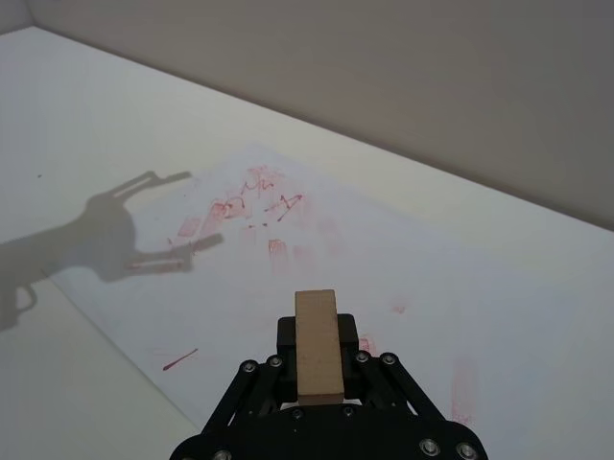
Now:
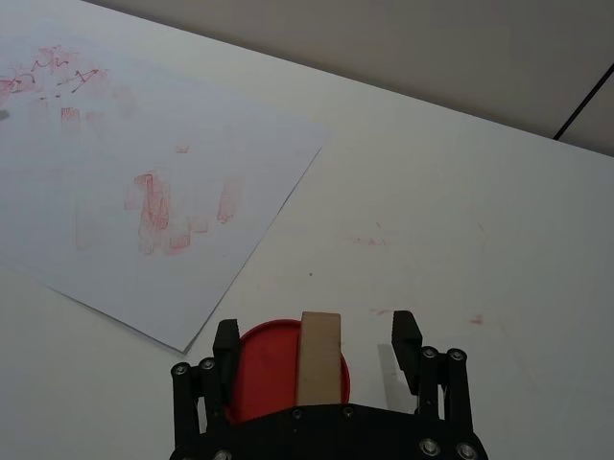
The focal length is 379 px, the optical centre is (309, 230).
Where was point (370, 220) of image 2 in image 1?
out of view
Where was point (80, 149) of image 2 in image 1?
[287, 292]
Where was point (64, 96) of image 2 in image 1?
[271, 225]
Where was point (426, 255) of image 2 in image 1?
out of view
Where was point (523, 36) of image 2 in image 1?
out of view
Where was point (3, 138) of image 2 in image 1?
[215, 270]
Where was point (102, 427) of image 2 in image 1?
out of view
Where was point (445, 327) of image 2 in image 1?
out of view
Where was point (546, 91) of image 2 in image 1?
out of view
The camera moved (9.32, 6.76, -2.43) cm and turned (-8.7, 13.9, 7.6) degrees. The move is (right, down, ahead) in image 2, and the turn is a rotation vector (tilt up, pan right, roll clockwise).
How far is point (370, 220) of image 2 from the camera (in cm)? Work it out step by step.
Same point in image 1: out of view, so can't triangulate
Depth by eye ~ 26.1 cm
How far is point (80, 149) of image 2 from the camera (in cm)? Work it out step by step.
Same point in image 1: (287, 292)
Lens distortion: small
Without the rotation = (287, 292) rotated by (8.7, -13.9, -7.6) degrees = (198, 244)
Shift in x = 198 - 80 = 118 px
Pixels from centre = 198 - 309 = -111 px
Depth = (focal length * move right - pixels from centre * move ahead) / shift = (379 * 9.32 - (-111) * (-2.43)) / 118 = (3532.28 - 269.73) / 118 = 3262.55 / 118 = 27.6 cm
